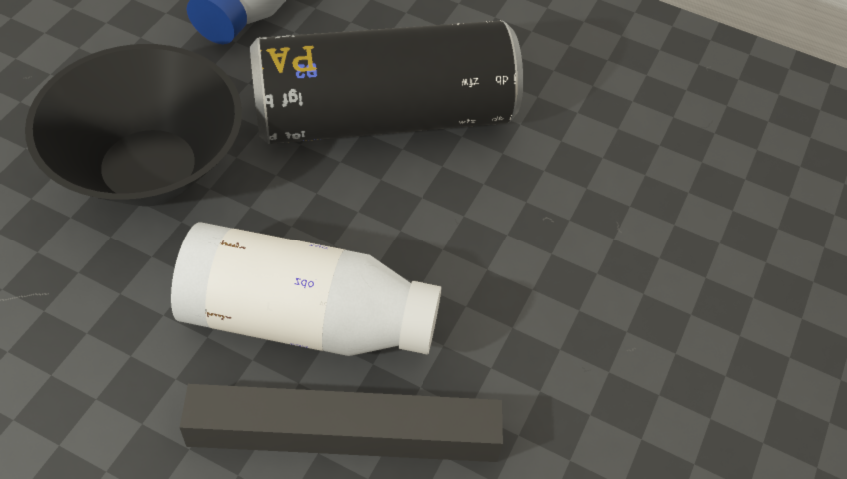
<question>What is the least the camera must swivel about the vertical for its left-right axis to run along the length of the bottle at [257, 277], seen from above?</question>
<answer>11 deg</answer>
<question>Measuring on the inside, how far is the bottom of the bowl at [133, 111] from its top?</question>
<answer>3.4 centimeters</answer>
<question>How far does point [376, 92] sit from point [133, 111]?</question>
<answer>12.5 centimeters</answer>
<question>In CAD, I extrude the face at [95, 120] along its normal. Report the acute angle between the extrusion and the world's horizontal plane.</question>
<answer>35 deg</answer>
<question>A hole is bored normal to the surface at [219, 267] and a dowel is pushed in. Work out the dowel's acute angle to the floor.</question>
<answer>69 deg</answer>
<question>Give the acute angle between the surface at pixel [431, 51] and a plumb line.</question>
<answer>74 deg</answer>
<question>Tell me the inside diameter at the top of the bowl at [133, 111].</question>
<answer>9.2 centimeters</answer>
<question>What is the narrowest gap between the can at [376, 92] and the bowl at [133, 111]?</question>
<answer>0.7 centimeters</answer>
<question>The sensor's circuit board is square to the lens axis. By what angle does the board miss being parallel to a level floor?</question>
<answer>36 deg</answer>
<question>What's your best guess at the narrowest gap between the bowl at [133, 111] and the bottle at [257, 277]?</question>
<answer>1.8 centimeters</answer>
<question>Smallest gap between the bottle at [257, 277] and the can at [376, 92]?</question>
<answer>6.3 centimeters</answer>
